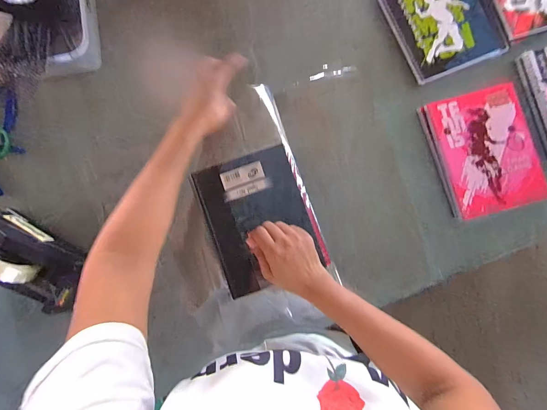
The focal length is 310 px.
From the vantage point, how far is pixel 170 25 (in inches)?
21.02

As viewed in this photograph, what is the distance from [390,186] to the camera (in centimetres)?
53.2

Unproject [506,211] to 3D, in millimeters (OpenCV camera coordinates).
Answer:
(375, 10, 512)

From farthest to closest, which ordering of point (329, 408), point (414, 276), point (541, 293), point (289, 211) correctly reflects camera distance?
1. point (541, 293)
2. point (414, 276)
3. point (289, 211)
4. point (329, 408)

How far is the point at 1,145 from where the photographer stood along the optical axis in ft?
1.676

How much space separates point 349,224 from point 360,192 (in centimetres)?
5.8

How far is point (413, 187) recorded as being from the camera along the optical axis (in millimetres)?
530

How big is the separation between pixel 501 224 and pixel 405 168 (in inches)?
6.87

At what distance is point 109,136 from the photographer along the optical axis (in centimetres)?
52.7

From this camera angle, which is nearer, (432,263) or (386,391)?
(386,391)

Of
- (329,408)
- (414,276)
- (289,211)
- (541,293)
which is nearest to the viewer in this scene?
(329,408)

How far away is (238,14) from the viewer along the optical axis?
53.6cm

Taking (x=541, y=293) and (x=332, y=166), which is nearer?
(x=332, y=166)

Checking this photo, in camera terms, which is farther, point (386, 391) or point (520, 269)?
point (520, 269)

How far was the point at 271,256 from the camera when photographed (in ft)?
1.322

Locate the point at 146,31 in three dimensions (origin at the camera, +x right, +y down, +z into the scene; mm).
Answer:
(-225, -306, 530)

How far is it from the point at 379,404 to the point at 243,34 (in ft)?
1.847

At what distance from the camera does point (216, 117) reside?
1.442 ft

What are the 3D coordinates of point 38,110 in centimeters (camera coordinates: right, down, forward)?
(-42.0, -16.8, 52.7)

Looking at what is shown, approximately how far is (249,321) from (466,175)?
0.460 metres

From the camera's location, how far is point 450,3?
534 millimetres

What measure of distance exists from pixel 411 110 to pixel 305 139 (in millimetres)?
190

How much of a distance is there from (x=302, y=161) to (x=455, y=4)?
0.371 m
